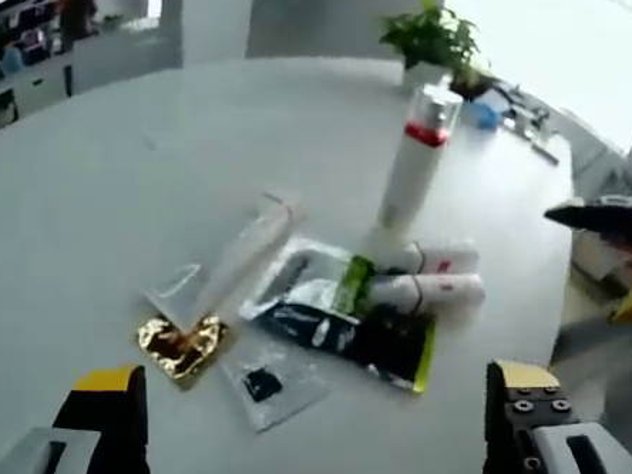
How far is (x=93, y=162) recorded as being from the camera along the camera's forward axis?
0.37m

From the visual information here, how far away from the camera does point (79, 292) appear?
0.21 meters

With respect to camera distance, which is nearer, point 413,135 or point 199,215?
point 413,135

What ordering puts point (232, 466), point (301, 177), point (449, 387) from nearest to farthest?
point (232, 466), point (449, 387), point (301, 177)

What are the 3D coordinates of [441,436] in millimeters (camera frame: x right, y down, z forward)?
(96, 149, 176)

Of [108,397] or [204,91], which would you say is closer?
[108,397]

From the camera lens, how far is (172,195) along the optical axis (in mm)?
333

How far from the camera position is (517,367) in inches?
3.37

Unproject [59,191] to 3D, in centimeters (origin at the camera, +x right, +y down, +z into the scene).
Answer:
(-36.2, -6.6, 30.8)

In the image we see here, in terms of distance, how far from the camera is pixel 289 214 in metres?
0.30

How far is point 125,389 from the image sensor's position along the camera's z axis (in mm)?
75

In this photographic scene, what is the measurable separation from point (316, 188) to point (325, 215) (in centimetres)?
5.4

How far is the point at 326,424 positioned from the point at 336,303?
10.4 centimetres

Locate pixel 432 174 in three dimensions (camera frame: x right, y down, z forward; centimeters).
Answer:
(11.2, -6.0, 27.3)

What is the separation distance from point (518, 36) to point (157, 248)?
2430mm

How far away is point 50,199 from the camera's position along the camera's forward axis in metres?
0.29

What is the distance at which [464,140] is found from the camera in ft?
2.15

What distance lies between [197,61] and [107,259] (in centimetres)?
265.8

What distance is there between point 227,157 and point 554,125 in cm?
153.6

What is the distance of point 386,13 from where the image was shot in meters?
1.96

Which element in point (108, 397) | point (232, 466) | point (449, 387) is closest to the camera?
point (108, 397)

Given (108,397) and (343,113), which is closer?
(108,397)

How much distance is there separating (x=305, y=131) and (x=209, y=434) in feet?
1.57
